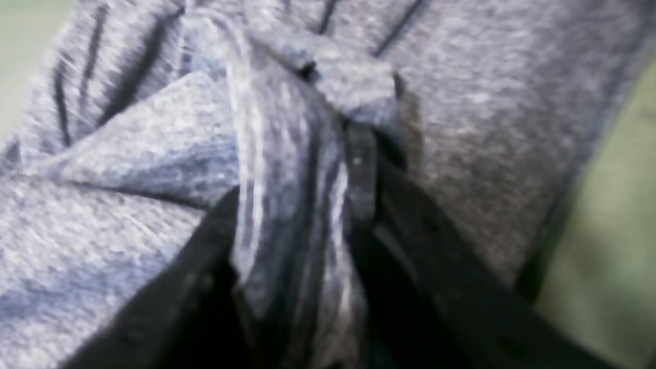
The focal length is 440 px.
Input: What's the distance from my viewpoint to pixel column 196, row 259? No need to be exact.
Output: Approximately 3in
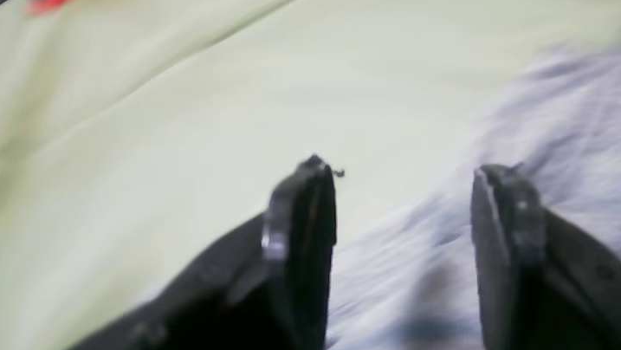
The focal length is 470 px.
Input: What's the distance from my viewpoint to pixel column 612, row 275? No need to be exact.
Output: Approximately 3in
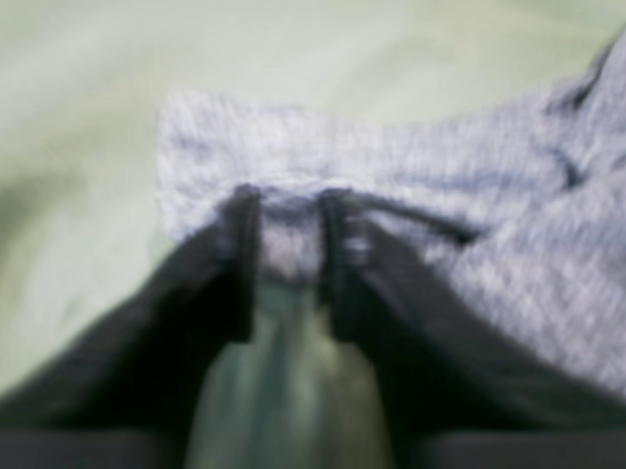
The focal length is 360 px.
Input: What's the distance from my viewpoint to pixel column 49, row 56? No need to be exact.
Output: Approximately 6in
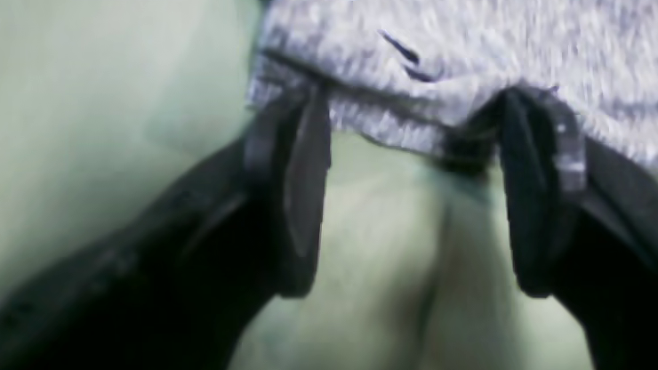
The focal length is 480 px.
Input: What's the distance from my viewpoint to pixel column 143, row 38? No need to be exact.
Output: Approximately 5in
